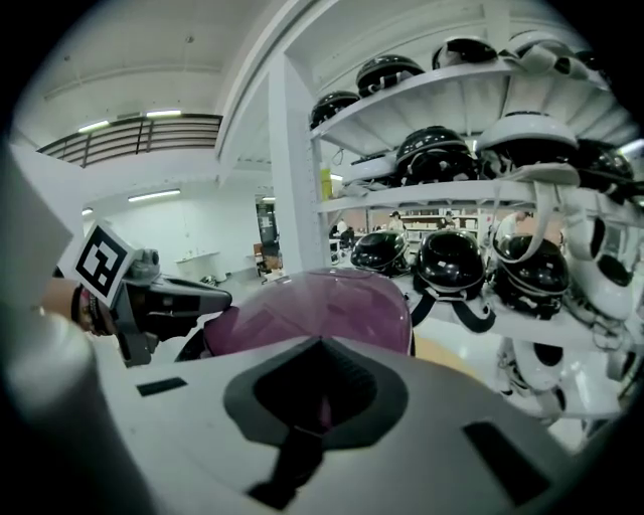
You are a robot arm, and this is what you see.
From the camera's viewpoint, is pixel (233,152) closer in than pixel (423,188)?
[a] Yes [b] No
b
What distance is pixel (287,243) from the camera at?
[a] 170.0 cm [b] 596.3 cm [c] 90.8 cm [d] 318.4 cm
c
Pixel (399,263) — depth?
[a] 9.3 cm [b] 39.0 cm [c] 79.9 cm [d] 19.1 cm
c
